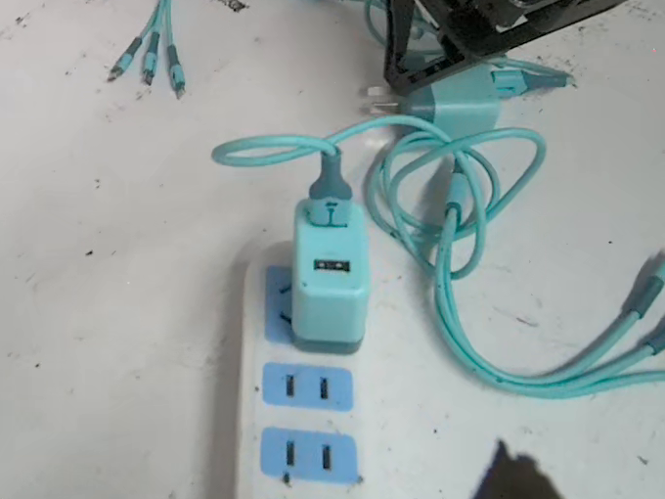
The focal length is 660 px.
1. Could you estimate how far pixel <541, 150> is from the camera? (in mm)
About 385 mm
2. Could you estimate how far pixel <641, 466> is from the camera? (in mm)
About 307 mm
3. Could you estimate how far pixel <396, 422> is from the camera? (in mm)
About 303 mm
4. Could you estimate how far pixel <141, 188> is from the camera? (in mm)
About 352 mm
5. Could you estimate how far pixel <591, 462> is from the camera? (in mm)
About 305 mm
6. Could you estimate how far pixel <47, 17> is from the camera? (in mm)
About 424 mm
